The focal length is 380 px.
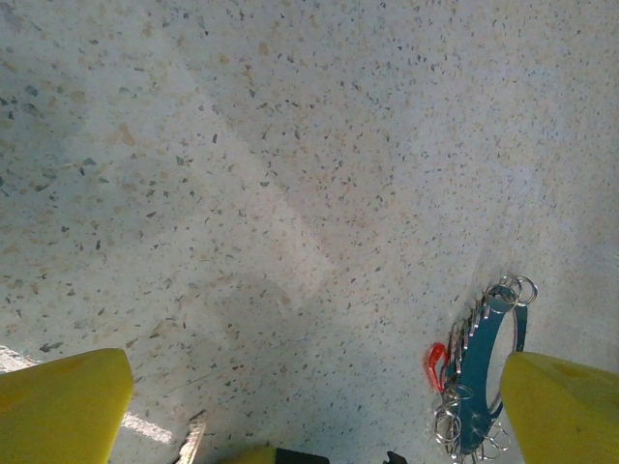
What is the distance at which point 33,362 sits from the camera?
0.419ft

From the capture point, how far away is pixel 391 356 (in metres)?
0.249

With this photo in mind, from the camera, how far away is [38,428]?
0.064 m

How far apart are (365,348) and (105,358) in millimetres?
172

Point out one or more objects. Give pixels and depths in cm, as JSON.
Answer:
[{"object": "red-headed key", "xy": [437, 365], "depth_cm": 28.2}]

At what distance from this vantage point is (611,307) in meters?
0.532

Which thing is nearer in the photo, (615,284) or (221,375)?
(221,375)

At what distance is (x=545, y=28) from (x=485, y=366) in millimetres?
267

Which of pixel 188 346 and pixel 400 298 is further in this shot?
pixel 400 298

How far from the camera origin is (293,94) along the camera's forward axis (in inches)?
6.18

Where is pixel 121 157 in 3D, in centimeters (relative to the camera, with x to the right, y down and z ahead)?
(-6.4, -2.5, 12.7)

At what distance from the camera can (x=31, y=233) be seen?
0.386ft

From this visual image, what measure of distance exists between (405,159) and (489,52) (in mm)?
90

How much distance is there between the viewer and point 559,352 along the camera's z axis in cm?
45.2

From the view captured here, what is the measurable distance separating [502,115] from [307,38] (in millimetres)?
161

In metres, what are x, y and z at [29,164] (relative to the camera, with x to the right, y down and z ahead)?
(-0.085, -0.020, 0.113)

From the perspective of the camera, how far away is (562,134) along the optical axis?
1.001 ft

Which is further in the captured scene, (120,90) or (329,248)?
(329,248)
